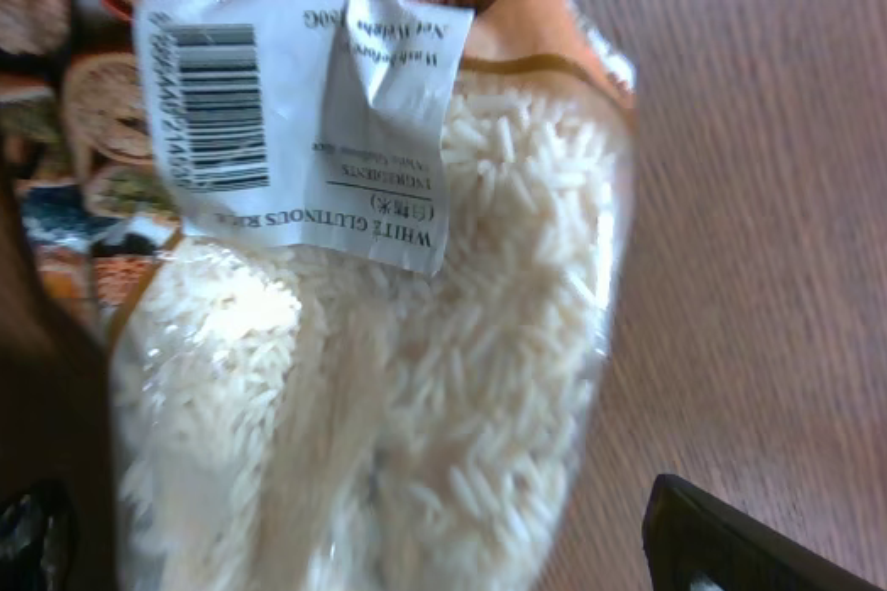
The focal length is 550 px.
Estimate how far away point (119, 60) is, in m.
0.08
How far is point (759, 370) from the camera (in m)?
0.14
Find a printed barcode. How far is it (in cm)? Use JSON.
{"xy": [217, 48], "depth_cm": 7.9}
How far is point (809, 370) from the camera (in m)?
0.14
